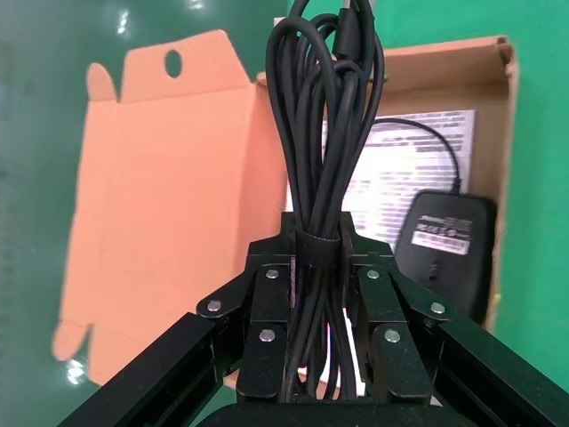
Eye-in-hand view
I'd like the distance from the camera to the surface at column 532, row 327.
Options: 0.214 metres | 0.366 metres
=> 0.214 metres
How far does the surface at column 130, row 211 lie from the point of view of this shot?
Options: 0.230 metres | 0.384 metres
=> 0.384 metres
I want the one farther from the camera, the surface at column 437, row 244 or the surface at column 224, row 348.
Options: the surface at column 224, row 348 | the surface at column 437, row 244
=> the surface at column 437, row 244
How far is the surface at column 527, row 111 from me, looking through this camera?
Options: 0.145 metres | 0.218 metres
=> 0.218 metres
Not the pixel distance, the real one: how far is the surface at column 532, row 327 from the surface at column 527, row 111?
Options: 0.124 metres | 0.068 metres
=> 0.124 metres
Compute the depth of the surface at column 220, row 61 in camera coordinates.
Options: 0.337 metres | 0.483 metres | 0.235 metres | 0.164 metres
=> 0.337 metres
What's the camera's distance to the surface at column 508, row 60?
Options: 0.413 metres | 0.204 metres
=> 0.204 metres
